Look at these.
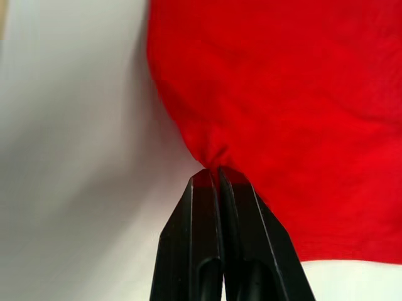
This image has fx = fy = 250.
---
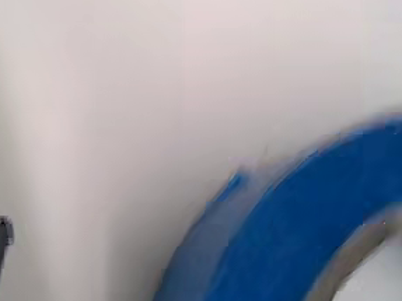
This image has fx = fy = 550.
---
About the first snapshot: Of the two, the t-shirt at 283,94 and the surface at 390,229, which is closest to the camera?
the t-shirt at 283,94
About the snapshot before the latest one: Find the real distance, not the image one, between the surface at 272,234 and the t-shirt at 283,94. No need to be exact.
11 centimeters
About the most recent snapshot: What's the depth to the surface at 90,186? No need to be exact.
11 centimeters
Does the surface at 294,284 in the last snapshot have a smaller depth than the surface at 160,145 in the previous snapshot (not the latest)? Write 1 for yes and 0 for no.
1
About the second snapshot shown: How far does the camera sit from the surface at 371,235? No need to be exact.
10 centimeters
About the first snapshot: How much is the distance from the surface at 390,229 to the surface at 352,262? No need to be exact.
4 centimeters
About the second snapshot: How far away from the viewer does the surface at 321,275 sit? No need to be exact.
9 centimeters
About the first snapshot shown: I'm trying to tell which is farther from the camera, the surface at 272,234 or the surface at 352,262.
the surface at 352,262
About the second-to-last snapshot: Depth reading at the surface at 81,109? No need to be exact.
11 centimeters
